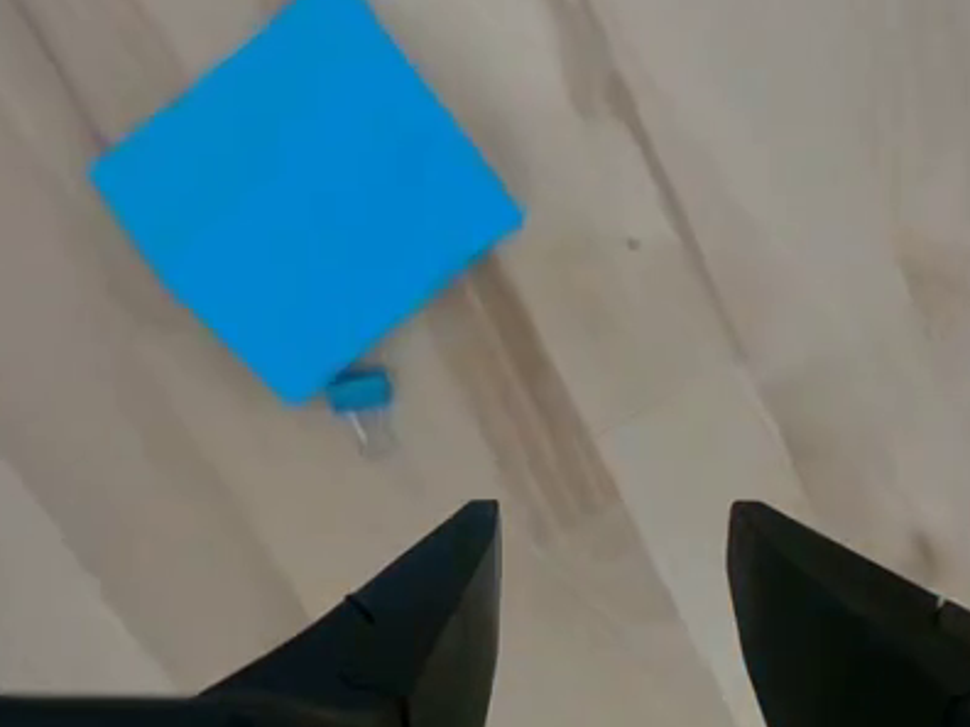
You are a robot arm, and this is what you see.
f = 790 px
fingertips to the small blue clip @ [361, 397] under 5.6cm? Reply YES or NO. NO
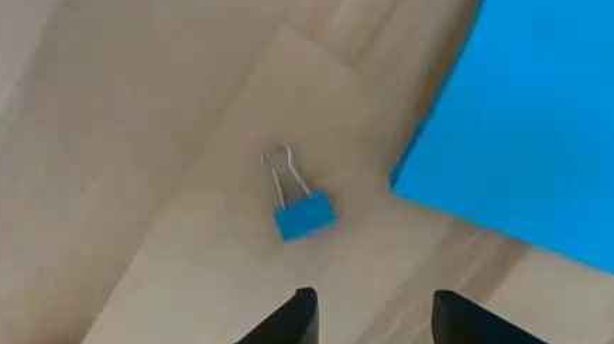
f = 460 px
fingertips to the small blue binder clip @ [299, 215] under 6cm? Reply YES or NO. YES
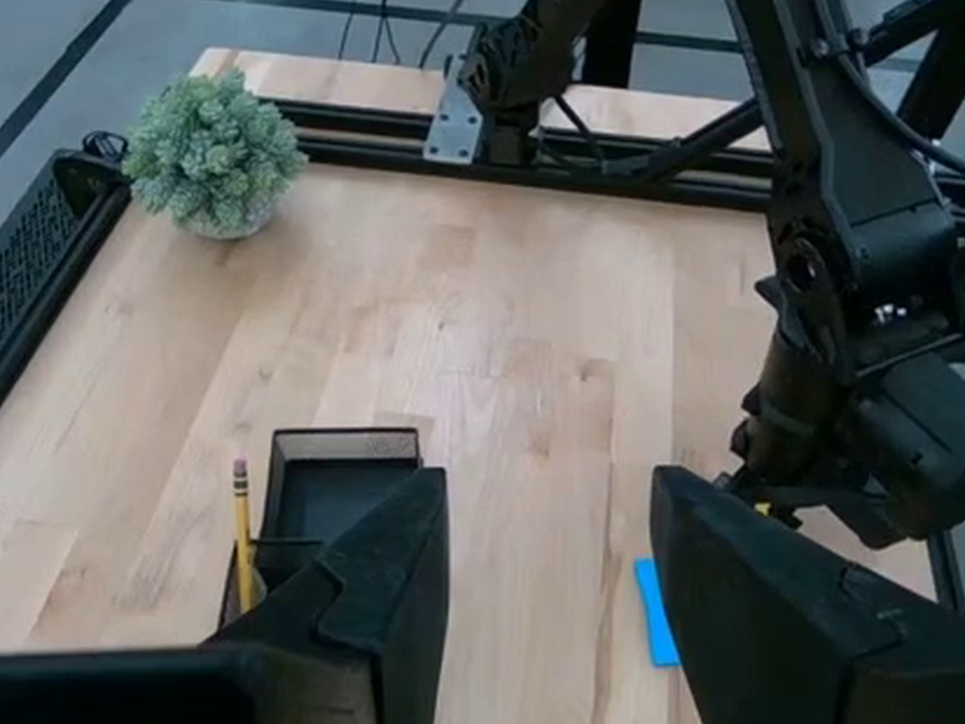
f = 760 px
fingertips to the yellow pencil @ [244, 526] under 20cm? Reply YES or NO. NO
